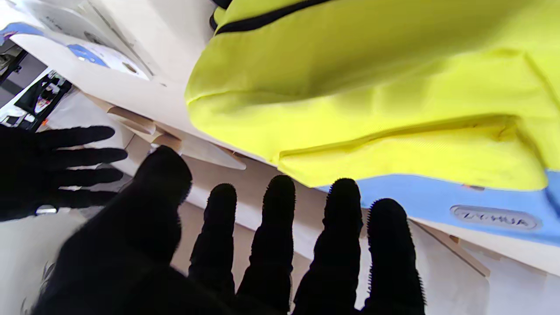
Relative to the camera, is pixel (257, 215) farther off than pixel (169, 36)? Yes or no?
Yes.
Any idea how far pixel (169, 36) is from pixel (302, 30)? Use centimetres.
Around 21.3 centimeters.
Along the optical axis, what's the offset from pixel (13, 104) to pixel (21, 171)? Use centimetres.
Around -71.8 centimeters.
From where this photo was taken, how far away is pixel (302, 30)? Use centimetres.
Around 14.6 centimeters.
